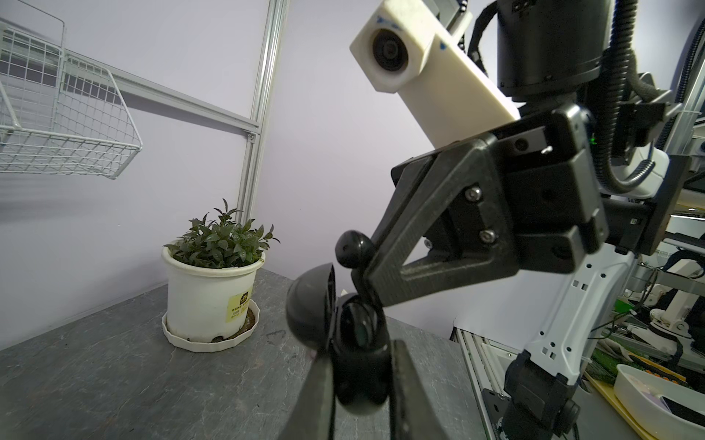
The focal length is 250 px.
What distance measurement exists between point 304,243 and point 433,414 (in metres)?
0.744

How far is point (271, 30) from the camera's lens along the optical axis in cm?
70.9

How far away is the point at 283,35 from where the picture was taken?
73.0 centimetres

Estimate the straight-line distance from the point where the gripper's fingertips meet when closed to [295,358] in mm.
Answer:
427

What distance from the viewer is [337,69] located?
0.710m

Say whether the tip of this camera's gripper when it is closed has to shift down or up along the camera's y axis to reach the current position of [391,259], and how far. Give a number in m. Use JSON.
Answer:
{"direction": "up", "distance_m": 0.035}

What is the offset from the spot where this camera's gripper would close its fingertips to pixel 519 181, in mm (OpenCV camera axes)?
(68, -64, 7)

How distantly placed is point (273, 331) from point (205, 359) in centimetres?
12.7

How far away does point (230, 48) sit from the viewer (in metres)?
0.604

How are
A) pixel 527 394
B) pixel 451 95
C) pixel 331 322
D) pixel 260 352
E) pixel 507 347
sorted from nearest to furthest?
pixel 331 322 → pixel 451 95 → pixel 527 394 → pixel 260 352 → pixel 507 347

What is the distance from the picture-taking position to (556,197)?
0.096 m

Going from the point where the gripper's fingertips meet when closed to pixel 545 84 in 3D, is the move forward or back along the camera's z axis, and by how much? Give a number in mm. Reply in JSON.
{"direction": "forward", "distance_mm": 36}

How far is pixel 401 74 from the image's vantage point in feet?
0.358

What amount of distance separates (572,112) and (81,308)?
70.4cm

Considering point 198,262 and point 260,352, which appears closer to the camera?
point 198,262

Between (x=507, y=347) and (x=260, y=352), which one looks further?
(x=507, y=347)

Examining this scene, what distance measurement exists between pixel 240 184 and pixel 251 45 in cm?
36.7

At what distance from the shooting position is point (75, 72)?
338 millimetres

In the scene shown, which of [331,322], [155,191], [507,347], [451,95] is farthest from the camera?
[507,347]

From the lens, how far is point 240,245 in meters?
0.418

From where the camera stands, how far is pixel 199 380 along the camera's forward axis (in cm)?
36.9

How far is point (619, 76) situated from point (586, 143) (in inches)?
2.86

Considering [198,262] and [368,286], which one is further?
[198,262]

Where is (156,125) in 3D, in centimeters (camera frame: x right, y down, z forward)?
(-39.7, -17.1, 49.3)

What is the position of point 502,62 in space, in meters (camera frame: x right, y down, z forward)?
(0.087, -0.086, 0.147)

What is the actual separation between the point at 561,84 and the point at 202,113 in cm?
62.9

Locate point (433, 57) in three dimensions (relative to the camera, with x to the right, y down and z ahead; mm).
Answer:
(34, -65, 107)
